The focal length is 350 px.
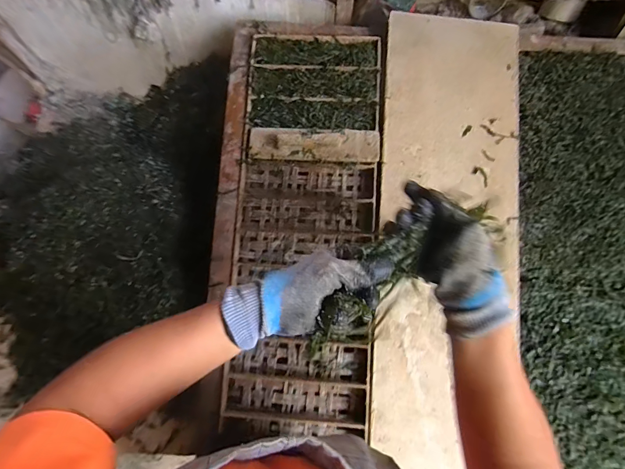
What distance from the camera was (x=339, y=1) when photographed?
62.9 centimetres

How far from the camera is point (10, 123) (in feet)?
4.368

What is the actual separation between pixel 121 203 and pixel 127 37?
1.254 feet

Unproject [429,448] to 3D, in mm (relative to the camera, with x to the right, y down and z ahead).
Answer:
(180, 329, 534)

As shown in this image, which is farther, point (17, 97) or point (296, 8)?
point (17, 97)

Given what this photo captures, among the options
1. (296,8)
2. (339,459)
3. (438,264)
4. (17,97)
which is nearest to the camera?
(339,459)

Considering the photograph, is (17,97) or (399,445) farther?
(17,97)

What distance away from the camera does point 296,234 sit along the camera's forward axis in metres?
0.600

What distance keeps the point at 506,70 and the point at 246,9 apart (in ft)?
1.642

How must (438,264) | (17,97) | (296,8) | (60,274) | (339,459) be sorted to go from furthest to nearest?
(17,97) → (296,8) → (60,274) → (438,264) → (339,459)

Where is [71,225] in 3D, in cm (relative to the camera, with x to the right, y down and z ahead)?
(-41.9, -1.6, 60.3)

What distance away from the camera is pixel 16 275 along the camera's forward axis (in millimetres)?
599

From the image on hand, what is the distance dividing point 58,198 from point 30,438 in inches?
19.03

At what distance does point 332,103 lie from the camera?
61.0 cm

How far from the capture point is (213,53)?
771 millimetres

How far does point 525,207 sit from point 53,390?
67.9cm

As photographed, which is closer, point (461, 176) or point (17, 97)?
point (461, 176)

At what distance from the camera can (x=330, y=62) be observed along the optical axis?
0.620 meters

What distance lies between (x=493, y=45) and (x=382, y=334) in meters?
0.532

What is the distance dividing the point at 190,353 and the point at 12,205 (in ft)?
2.115

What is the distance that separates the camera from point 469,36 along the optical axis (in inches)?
23.89

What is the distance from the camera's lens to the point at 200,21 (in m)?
0.701

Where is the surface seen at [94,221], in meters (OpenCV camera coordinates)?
(-0.382, -0.023, 0.609)
